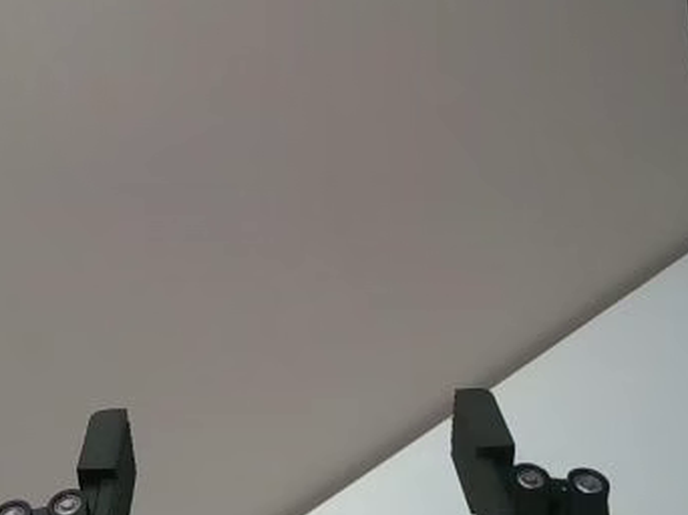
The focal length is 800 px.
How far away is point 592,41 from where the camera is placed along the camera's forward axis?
0.51m

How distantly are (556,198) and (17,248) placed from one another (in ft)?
1.09

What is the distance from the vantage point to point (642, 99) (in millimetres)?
546

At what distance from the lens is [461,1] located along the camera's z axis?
440 millimetres

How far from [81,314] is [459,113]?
0.24 metres

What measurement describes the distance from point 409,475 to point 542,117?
225mm

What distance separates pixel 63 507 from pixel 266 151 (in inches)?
9.93

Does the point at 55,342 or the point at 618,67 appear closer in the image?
the point at 55,342

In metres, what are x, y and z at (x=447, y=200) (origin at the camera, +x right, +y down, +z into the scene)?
(0.059, -0.034, 0.466)

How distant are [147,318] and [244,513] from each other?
125mm

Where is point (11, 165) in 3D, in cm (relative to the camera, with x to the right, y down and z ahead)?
(-14.1, -3.8, 32.0)

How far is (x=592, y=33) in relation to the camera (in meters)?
0.51

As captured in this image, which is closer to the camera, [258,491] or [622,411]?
[258,491]

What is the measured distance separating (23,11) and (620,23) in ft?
1.24

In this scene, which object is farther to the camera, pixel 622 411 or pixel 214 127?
pixel 622 411

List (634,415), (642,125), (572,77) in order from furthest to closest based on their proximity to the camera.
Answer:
(642,125) → (572,77) → (634,415)

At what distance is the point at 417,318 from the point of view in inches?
18.59

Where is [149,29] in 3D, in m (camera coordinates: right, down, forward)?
(-0.087, -0.102, 0.341)

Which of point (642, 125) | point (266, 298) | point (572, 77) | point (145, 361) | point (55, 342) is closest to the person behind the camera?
point (55, 342)

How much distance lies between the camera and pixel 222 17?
360 millimetres

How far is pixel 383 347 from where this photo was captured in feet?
1.51

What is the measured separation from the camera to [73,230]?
0.34m

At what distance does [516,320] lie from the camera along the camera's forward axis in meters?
0.52
